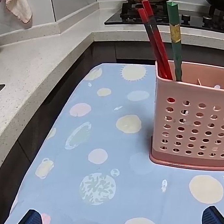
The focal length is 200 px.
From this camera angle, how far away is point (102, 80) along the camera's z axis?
510 millimetres

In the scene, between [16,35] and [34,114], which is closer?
[34,114]

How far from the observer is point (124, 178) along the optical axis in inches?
11.09

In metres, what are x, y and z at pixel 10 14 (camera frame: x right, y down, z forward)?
(-0.424, -0.434, 0.705)

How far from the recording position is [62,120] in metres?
0.40

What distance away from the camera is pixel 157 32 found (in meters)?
0.23

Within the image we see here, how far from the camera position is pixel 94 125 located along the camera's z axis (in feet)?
1.24

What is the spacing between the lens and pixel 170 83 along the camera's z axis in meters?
0.21

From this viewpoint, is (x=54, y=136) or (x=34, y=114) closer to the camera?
(x=54, y=136)

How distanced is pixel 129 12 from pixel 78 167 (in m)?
0.81

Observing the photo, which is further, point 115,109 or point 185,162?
point 115,109

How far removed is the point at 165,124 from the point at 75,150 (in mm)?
157

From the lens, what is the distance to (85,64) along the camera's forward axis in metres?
0.69

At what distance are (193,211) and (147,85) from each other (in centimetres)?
31.2

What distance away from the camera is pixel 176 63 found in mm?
192

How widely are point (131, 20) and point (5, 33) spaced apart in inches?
21.44

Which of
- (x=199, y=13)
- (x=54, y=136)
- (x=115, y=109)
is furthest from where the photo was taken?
(x=199, y=13)

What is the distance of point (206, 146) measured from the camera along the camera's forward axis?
0.26 m

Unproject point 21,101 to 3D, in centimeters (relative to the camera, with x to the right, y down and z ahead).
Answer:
(-17.8, -2.7, 37.2)

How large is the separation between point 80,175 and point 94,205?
0.177 ft

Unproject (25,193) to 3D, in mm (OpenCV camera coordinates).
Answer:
(-136, 119, 271)

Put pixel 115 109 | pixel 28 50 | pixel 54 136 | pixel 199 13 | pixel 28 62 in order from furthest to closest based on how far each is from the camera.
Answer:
pixel 199 13
pixel 28 50
pixel 28 62
pixel 115 109
pixel 54 136

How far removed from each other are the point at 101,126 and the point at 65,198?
15.3 cm
